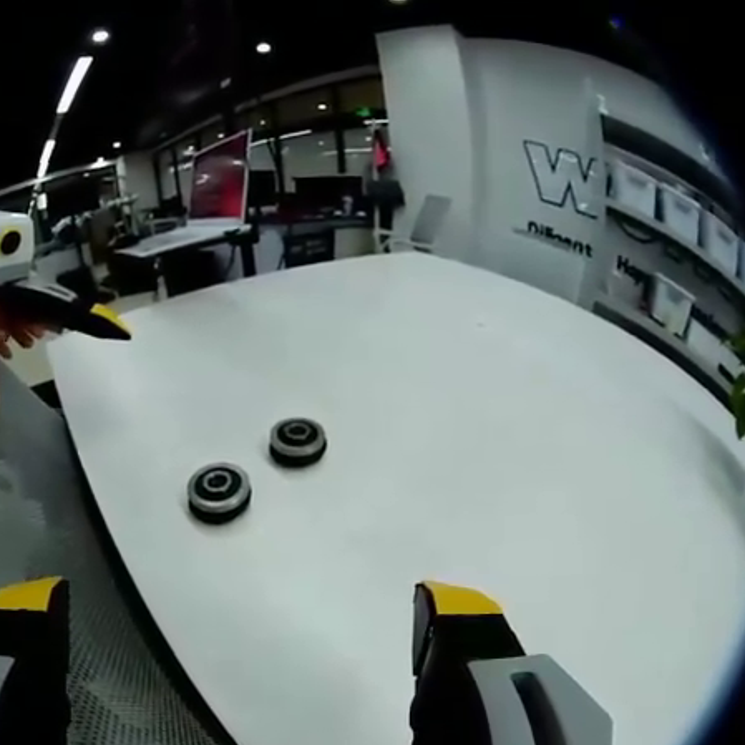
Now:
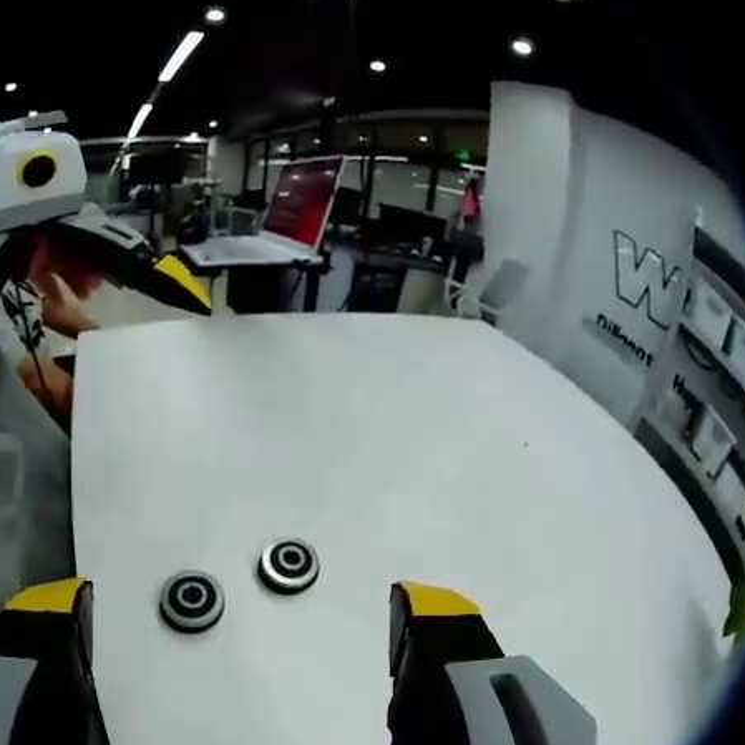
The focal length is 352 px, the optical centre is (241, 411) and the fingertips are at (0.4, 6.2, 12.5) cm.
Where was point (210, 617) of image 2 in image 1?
[239, 497]
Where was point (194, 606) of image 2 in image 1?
[222, 490]
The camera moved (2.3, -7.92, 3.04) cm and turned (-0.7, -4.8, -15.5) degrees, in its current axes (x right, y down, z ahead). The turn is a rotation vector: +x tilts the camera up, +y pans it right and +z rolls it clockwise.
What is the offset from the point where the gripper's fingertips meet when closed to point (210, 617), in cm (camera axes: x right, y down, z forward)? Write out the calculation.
Same point in image 1: (239, 497)
Lens distortion: too large to triangulate
Depth ≈ 19.4 cm
Right of the camera ≈ -1.9 cm
Down from the camera ≈ 13.0 cm
Offset = (right, down, depth) - fingertips = (-1.9, 13.0, 19.4) - (0.4, 6.2, 12.5) = (-2.3, 6.8, 6.9) cm
Is that point where the fingertips would close? no
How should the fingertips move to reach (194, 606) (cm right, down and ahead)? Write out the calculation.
Same point in image 1: (222, 490)
Lens distortion: too large to triangulate
Depth ≈ 19.8 cm
Right of the camera ≈ -3.0 cm
Down from the camera ≈ 12.4 cm
Offset = (right, down, depth) - fingertips = (-3.0, 12.4, 19.8) - (0.4, 6.2, 12.5) = (-3.4, 6.2, 7.3) cm
Is that point where the fingertips would close? no
